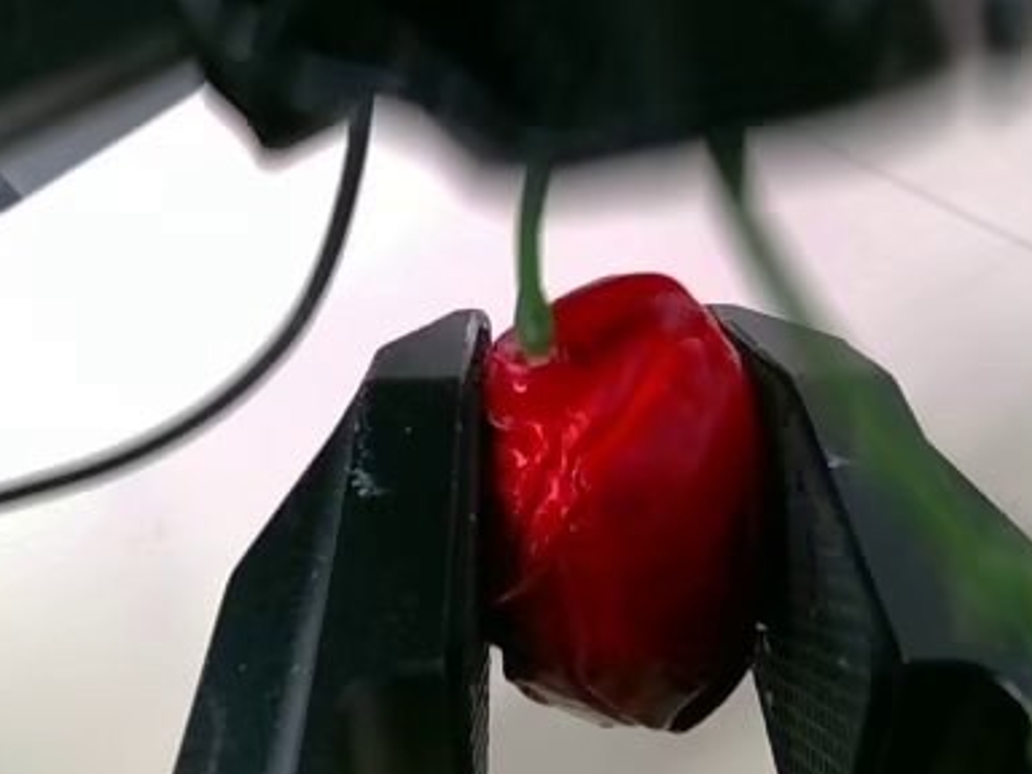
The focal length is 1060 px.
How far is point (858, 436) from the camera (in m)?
0.067
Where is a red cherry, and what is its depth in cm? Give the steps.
Pixel: (619, 485)
Endpoints: (624, 275), (624, 724)
Size in pixels = 724 - 275 = 449 px
Physical size ~ 3.2 cm
Depth = focal length * physical size / size in pixels = 1060 * 3.2 / 449 = 7.6 cm
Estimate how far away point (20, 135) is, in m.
0.097
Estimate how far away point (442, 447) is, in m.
0.067
